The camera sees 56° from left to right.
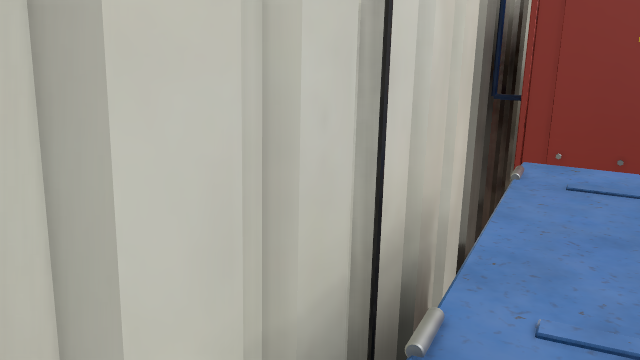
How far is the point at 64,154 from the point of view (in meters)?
0.27

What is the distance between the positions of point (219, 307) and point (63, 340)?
0.11 metres

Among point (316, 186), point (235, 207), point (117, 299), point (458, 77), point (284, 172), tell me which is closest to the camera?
point (117, 299)

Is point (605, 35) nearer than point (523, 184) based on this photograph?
No

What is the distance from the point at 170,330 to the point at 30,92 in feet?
0.50

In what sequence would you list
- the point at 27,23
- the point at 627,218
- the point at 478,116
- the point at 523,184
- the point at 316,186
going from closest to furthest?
the point at 27,23
the point at 316,186
the point at 627,218
the point at 523,184
the point at 478,116

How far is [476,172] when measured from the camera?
1.27 m

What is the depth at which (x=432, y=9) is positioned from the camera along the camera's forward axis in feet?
2.59

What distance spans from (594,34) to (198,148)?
0.89 metres

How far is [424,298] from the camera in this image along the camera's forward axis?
3.118ft

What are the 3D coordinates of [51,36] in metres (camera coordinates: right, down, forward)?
(-0.116, -0.062, 0.260)

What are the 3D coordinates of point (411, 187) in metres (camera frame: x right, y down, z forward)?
(0.128, 0.010, 0.844)

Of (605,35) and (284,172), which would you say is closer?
(284,172)

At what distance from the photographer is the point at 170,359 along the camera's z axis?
343mm

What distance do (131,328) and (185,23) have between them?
160 mm

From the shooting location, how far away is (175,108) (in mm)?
318

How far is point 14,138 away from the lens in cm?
25.6

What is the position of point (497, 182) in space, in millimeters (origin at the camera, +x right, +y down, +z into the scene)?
(476, 7, 1619)

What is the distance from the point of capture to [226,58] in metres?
0.36

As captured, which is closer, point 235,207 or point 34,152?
point 34,152

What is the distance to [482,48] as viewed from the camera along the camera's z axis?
1.16 meters

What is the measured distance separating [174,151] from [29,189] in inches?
3.06

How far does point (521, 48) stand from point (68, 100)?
166.5cm
